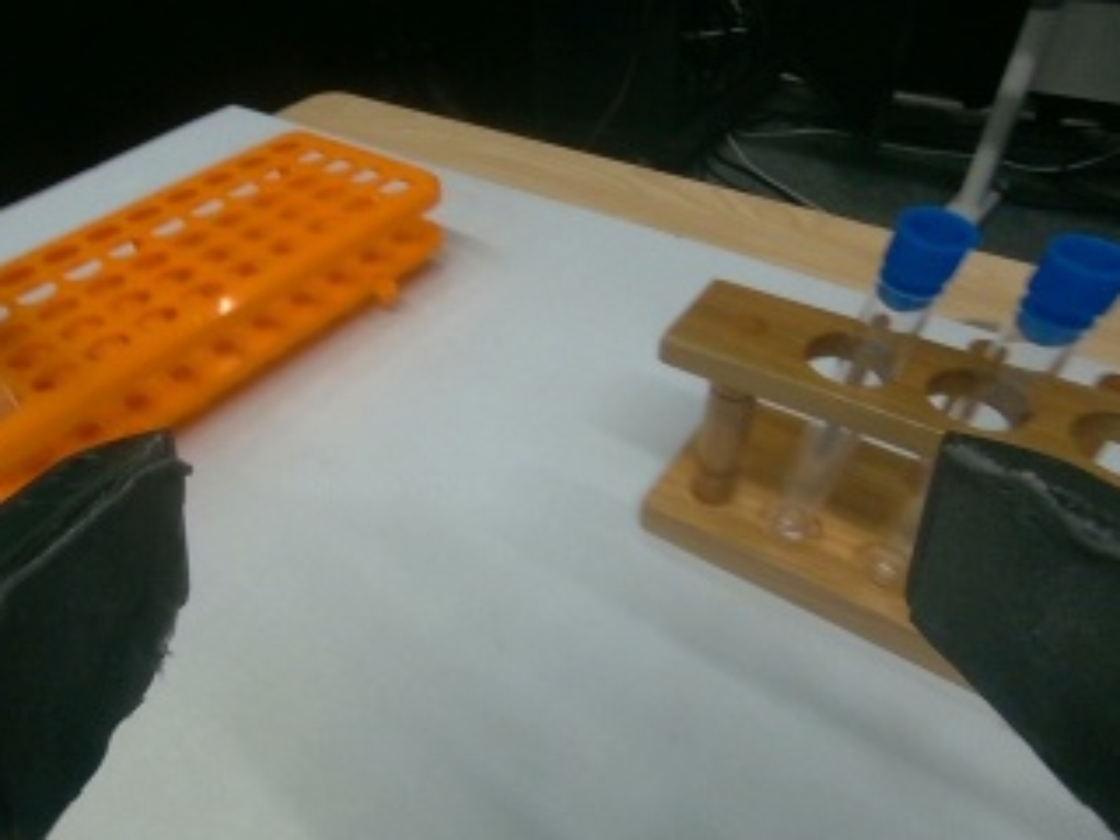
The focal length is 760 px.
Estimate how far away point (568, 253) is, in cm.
40.2
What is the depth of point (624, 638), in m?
0.238
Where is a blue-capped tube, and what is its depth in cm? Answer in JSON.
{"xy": [936, 236], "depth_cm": 16.3}
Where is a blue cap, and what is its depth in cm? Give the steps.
Position in the image: (1090, 267)
Edges: (1045, 259), (1099, 314)
Size in the image = √((1099 − 1045)² + (314 − 259)²) = 77 px
Real size ≈ 1.5 cm
Depth = focal length × real size ÷ size in the image = 760 × 1.5 ÷ 77 = 14.8 cm
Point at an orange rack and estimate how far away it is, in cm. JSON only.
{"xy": [152, 306], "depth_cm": 31.6}
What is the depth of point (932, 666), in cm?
21.7
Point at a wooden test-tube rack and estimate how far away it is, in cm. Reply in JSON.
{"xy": [750, 341], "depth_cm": 20.4}
